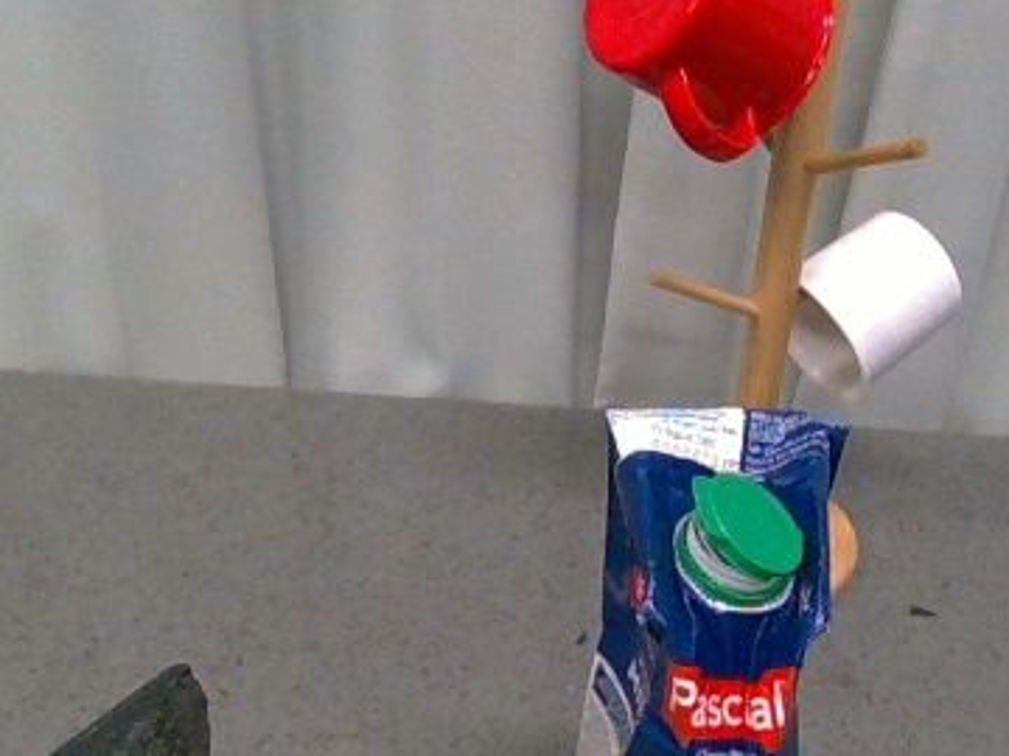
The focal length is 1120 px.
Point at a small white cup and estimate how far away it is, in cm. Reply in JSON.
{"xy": [881, 289], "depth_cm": 51.2}
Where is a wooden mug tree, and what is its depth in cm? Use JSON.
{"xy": [800, 138], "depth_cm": 46.8}
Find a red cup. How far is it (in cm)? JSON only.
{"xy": [707, 18], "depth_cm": 39.2}
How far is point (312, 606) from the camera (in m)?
0.538
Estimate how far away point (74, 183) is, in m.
0.654
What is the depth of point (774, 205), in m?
0.488
